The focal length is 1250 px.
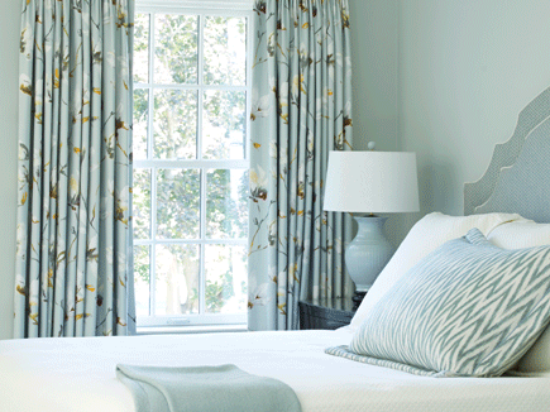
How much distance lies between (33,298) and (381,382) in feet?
7.56

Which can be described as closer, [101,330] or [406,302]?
[406,302]

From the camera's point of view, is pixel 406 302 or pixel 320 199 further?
pixel 320 199

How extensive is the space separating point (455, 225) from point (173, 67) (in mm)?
1688

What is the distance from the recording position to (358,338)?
3.90 metres

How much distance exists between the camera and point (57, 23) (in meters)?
5.27

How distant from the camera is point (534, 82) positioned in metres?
4.87

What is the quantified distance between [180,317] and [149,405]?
8.71 ft

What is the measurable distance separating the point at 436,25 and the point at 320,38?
0.52 metres

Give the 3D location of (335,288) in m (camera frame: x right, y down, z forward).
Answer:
(0.28, 0.38, 5.67)

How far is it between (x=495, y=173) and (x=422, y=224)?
0.46 metres

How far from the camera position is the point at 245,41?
567 cm

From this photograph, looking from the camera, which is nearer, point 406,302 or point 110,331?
point 406,302

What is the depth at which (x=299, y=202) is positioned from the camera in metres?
5.60

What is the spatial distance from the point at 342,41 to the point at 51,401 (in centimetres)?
286

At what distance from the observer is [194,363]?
12.2 feet

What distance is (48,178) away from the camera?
524 centimetres

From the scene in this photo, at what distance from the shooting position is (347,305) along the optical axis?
5.33 m

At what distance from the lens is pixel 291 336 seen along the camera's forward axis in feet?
14.6

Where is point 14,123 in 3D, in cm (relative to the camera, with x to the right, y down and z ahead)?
(-111, -35, 532)

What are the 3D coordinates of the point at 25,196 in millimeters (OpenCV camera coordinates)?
(-1035, -39, 5198)
